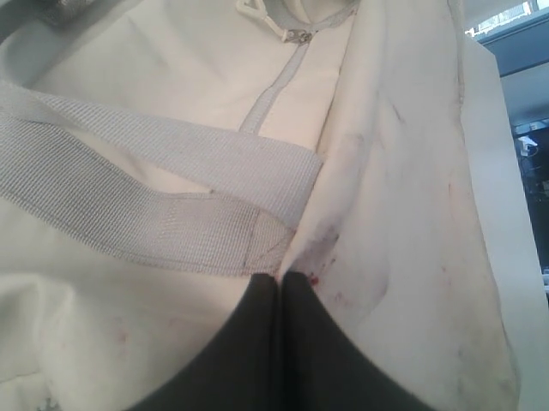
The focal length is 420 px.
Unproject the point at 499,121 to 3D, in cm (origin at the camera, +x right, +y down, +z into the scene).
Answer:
(36.7, -10.7, 69.0)

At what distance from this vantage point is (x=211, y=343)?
0.08 metres

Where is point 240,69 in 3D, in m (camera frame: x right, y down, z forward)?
(-0.019, -0.069, 0.248)

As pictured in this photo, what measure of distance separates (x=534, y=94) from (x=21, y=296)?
2.56 m

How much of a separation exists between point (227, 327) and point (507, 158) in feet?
2.34

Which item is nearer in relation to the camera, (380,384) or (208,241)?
(380,384)

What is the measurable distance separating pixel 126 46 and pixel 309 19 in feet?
0.46

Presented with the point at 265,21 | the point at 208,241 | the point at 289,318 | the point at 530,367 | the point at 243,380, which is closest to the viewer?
the point at 243,380

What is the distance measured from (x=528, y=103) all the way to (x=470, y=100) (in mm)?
2069

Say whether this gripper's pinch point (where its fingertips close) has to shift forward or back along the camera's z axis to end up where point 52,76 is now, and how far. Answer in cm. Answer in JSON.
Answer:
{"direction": "forward", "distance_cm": 5.3}

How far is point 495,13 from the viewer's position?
67.5cm

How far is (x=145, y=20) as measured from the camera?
20.6cm

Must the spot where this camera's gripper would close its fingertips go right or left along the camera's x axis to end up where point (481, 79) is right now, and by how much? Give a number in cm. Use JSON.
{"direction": "right", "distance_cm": 32.1}

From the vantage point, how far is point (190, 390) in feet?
0.21

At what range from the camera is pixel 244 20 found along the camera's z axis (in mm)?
257

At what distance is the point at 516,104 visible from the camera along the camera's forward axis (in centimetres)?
231.0

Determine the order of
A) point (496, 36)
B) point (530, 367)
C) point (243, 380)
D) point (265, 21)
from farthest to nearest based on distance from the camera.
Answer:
point (496, 36) > point (530, 367) > point (265, 21) > point (243, 380)

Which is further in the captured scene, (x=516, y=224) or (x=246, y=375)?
(x=516, y=224)

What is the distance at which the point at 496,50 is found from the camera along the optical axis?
1972 millimetres

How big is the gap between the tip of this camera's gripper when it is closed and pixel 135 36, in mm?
148

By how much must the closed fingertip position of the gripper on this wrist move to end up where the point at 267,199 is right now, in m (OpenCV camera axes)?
(-0.004, -0.026, 0.062)

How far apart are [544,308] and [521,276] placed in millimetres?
108

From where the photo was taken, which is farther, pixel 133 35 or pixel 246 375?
pixel 133 35

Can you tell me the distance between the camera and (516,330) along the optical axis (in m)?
0.56

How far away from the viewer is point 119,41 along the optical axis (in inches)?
7.70

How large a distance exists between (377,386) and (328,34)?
0.25 meters

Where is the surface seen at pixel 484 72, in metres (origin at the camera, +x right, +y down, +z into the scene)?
(0.337, -0.183, 0.681)
